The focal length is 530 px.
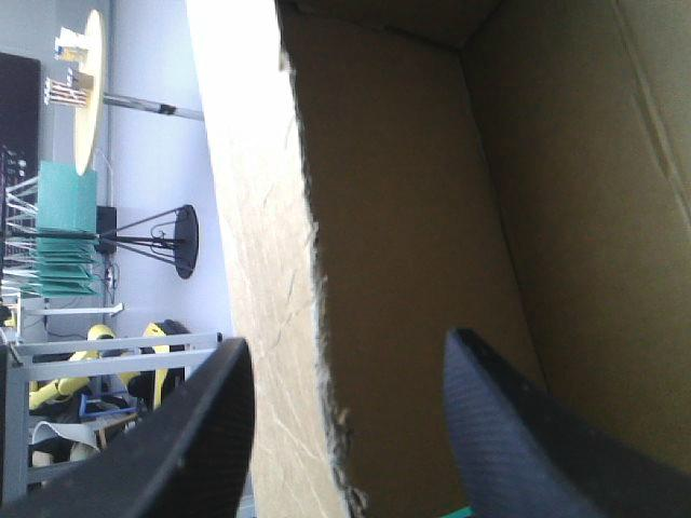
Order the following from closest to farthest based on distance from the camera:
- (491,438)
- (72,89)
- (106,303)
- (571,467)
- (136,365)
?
(571,467) → (491,438) → (136,365) → (72,89) → (106,303)

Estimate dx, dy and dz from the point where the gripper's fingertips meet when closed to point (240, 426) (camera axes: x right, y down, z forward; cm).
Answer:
(-2.1, 0.7, -1.4)

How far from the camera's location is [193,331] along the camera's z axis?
311.7 centimetres

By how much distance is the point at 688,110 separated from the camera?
176 millimetres

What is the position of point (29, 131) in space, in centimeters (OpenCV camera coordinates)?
(-256.1, -83.6, 444.2)

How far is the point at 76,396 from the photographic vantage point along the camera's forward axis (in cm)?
343.4

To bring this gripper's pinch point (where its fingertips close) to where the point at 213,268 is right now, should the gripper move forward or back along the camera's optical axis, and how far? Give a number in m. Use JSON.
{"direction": "forward", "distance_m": 2.845}

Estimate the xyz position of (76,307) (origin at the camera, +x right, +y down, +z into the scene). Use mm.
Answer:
(-2172, 614, 4419)

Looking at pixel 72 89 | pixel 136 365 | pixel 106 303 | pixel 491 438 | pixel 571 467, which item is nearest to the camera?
pixel 571 467

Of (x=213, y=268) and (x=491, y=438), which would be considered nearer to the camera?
(x=491, y=438)

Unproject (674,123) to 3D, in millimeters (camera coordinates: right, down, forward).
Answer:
(111, -36, 180)

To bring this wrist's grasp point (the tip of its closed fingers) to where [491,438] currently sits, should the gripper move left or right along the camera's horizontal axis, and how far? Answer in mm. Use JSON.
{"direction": "right", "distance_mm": 23}

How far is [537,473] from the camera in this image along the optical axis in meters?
0.069

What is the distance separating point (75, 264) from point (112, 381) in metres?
0.825

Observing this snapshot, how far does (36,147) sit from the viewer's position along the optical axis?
4.472 metres

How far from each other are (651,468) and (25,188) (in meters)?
3.817

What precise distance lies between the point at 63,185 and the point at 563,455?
3634mm

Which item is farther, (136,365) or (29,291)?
(29,291)

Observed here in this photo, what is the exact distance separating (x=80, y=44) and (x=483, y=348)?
10.820ft

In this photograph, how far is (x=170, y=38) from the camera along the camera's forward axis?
338.9 cm

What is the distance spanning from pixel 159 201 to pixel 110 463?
3.894m

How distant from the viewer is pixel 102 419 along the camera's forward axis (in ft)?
11.120

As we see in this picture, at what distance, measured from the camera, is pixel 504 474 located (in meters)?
0.082

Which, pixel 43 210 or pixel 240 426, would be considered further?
pixel 43 210

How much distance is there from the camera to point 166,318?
349.1 cm

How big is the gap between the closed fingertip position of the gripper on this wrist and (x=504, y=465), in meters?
0.045

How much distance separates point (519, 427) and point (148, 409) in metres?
3.526
